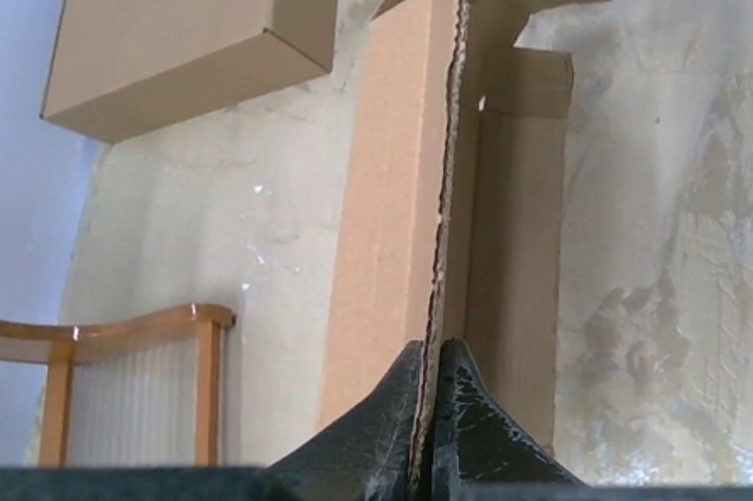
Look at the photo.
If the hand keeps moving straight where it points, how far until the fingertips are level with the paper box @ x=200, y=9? 35.1 cm.
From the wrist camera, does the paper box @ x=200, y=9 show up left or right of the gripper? Left.
